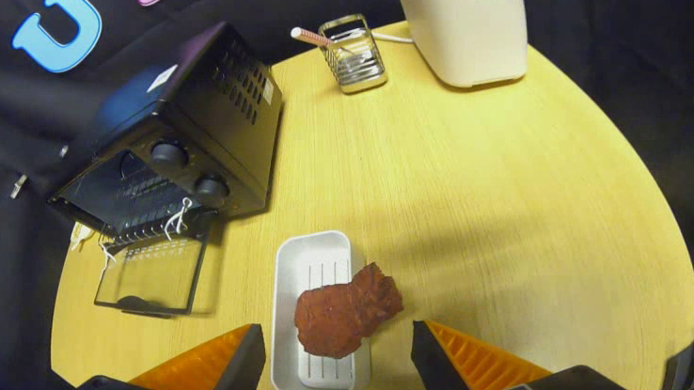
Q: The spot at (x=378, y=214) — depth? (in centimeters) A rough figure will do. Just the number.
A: 31
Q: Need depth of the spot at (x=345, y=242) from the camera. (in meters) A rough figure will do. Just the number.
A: 0.27
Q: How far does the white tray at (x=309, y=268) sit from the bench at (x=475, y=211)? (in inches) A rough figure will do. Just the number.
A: 7
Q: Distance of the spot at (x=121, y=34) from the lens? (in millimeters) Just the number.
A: 500
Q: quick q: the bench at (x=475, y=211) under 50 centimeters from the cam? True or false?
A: True.
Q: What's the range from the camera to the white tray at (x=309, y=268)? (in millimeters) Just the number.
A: 291
